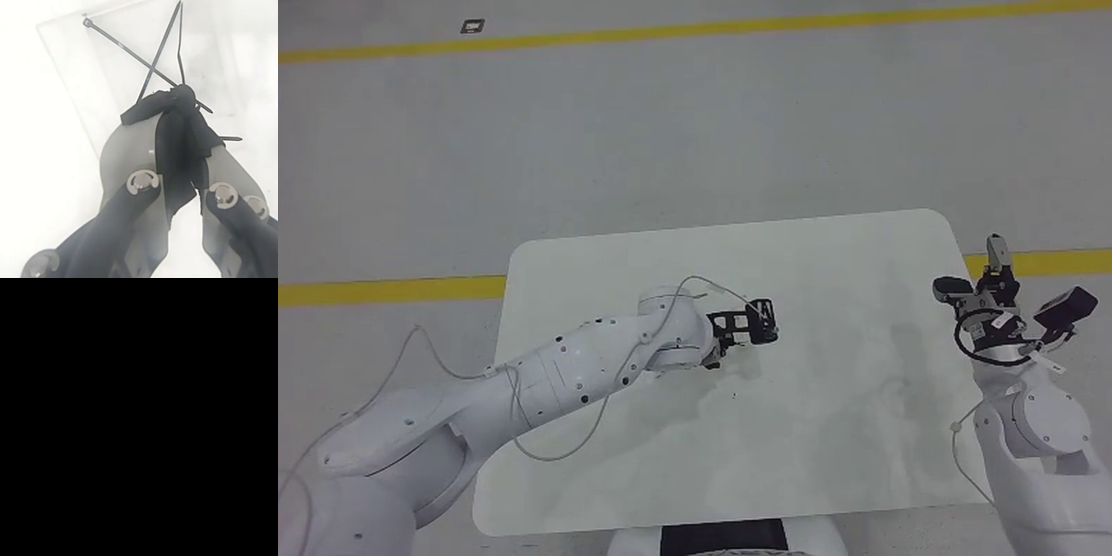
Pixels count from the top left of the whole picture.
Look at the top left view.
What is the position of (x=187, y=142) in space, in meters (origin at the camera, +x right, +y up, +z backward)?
(0.022, -0.001, -0.117)

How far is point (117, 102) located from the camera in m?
0.214

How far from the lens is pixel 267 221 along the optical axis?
0.272 ft

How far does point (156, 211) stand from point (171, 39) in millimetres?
124

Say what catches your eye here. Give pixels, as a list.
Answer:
- clear plastic plate (70,68)
- thin black zip tie (120,45)

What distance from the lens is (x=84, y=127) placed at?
0.771ft

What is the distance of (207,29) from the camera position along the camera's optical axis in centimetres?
16.6

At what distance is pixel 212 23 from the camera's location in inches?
6.42

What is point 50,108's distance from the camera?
236mm

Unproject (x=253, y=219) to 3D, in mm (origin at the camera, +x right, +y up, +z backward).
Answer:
(34, -23, -79)

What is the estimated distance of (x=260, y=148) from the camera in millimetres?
190

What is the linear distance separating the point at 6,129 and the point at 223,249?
0.226m

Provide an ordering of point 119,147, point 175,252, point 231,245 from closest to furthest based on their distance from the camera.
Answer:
point 231,245
point 119,147
point 175,252

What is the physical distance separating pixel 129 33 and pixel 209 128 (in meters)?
0.099

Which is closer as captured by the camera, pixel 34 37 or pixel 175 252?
pixel 34 37

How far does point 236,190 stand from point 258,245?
0.024 metres

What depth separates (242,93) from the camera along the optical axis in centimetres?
17.7

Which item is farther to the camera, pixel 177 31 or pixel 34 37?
pixel 34 37
